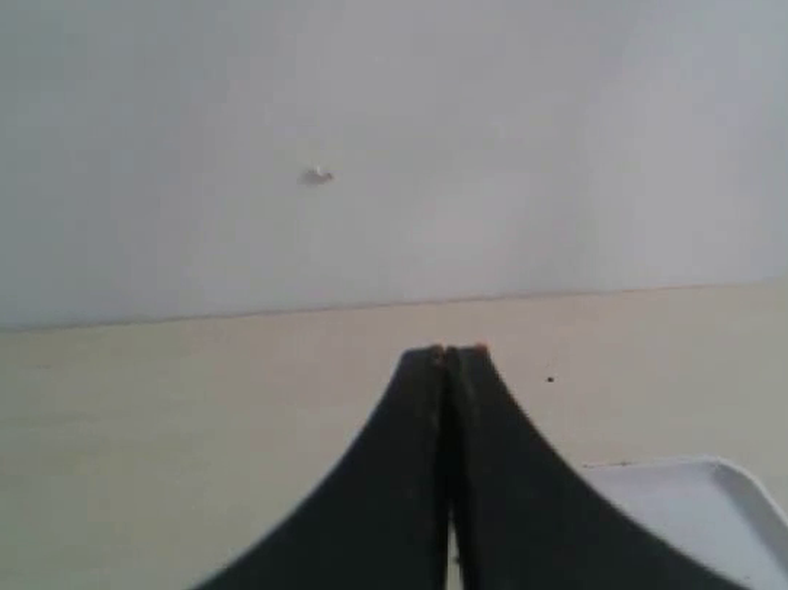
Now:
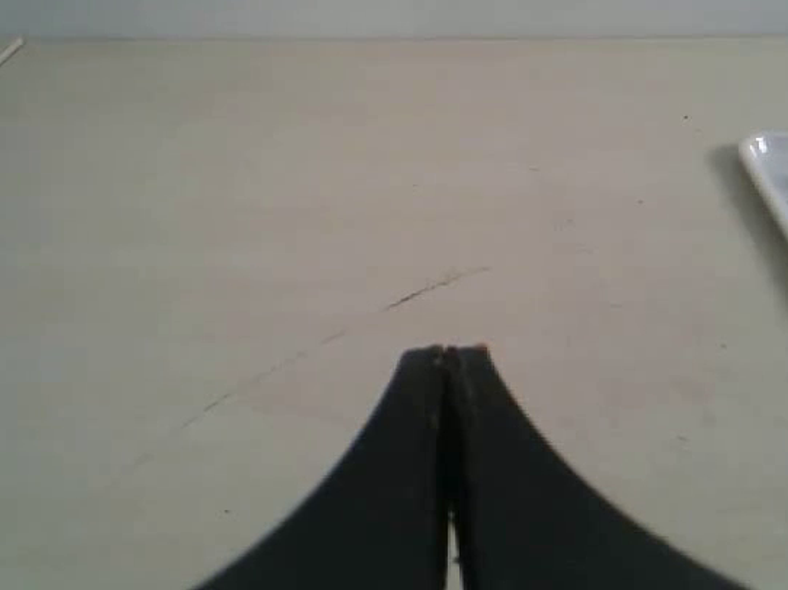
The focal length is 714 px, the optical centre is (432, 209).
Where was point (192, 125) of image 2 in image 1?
out of view
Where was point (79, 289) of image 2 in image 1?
out of view
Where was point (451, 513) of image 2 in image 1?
on the gripper
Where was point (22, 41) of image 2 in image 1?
out of view
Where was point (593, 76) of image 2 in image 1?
[319, 380]
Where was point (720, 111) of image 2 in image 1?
hidden
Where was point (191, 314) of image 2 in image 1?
out of view
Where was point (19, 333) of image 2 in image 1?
out of view
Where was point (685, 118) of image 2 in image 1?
hidden
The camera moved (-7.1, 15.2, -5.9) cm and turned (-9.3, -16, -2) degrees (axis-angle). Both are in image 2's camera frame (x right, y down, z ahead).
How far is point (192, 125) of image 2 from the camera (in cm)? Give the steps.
In image 1: out of view, so can't triangulate
Depth by eye ~ 54.5 cm
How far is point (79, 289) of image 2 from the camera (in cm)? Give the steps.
In image 1: out of view, so can't triangulate
Depth by eye ~ 39.1 cm
